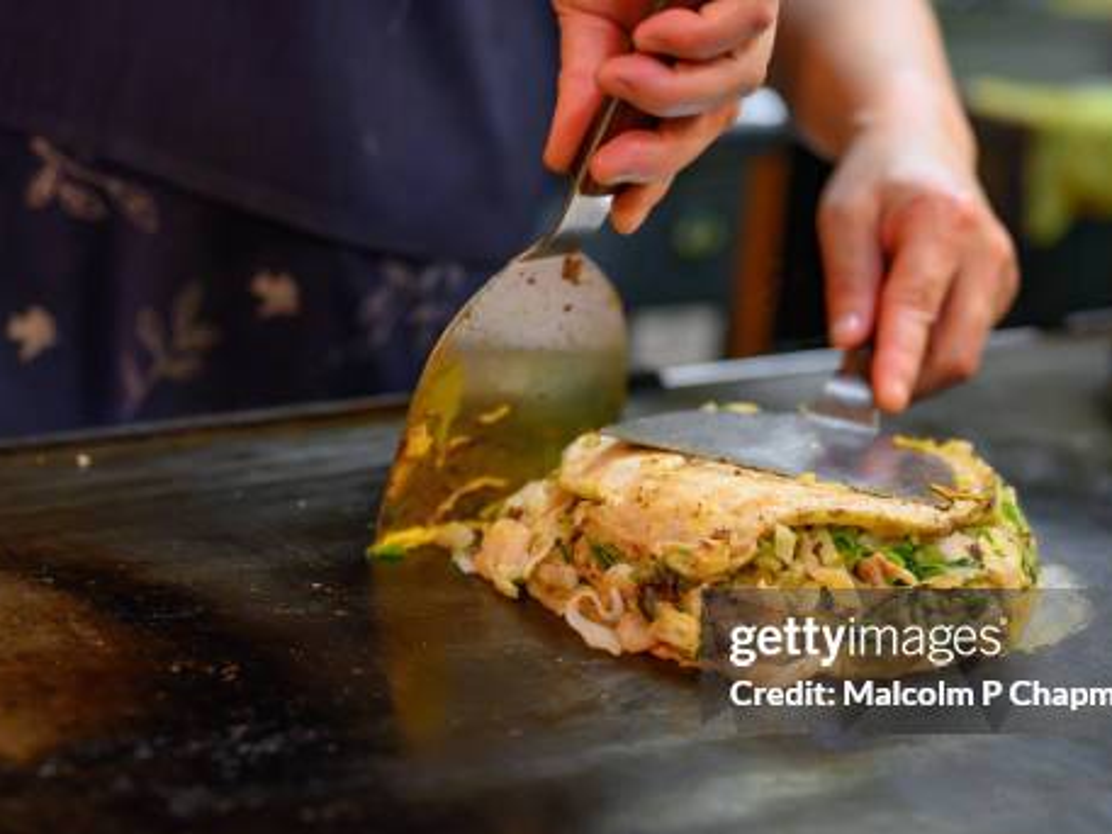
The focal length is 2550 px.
In three-dimensional space, how far apart are the metal spatula located at <804, 441> and the food on griddle located at <726, 536>? Round it.
about 0.07 m
Which lies at the greater depth: point <558, 609> or point <217, 100>?
point <217, 100>
Which one is closer to the lens, point <740, 599> or point <358, 6>, in this image?
point <740, 599>
Could you check if the food on griddle located at <726, 536> is closer to the camera than 1.7 m? (Y/N)
Y
Estimate the true distance between point <217, 100> and point <740, 599>. Round it.
about 0.31 m
The metal spatula located at <804, 441> is how far from the camera? Round it.
about 0.80 m
